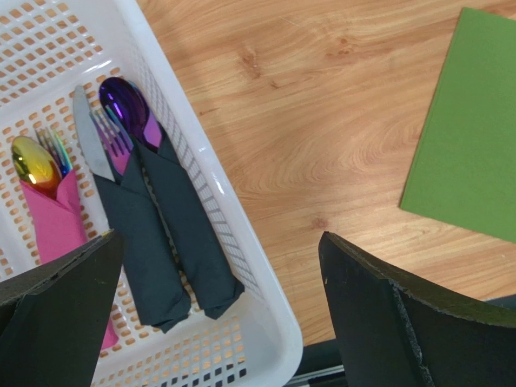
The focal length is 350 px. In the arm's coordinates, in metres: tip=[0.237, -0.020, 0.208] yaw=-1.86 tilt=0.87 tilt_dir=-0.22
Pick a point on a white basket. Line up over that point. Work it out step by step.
White basket: pixel (229, 208)
Going straight down, the gripper lands at: (231, 222)
Error right in the picture: about -0.002 m
Error up in the picture: about 0.010 m
Picture right, in the arm's axes = (cos(yaw), sin(yaw)) = (cos(-1.86), sin(-1.86)) = (-0.285, -0.958)
Picture up, in the arm's axes = (-sin(yaw), cos(yaw)) = (0.958, -0.285)
Move = error right * picture right + error up * picture up = -0.002 * (-0.285, -0.958) + 0.010 * (0.958, -0.285) = (0.010, -0.001) m
Target = tip + move = (0.237, -0.020) + (0.010, -0.001) = (0.247, -0.021) m
Length of the move = sqrt(0.010^2 + (-0.001)^2) = 0.010 m
Lined up already (within 0.02 m)? 0.010 < 0.02, so yes
